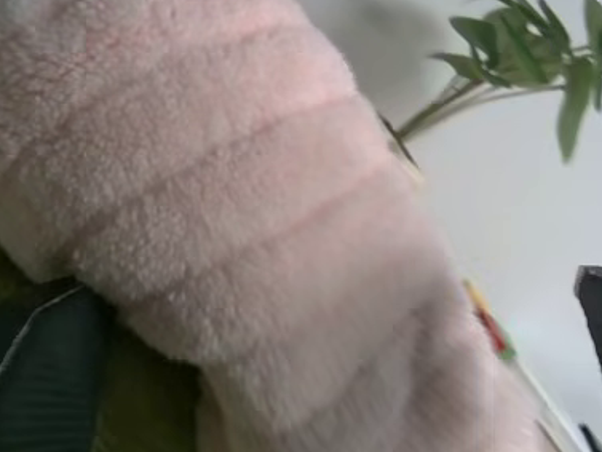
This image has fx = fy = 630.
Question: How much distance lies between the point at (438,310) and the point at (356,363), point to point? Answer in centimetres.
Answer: 1.7 cm

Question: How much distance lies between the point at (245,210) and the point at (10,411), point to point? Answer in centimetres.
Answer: 3.8 cm

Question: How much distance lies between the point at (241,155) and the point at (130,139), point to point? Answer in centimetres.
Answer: 1.5 cm

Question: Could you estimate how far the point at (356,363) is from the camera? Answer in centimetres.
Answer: 9.4 cm

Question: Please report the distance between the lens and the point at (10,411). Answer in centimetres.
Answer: 6.4 cm

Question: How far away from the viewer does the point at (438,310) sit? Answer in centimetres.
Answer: 10.2 cm

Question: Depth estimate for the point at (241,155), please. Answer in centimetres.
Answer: 8.7 cm

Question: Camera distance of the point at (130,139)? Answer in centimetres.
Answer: 8.4 cm

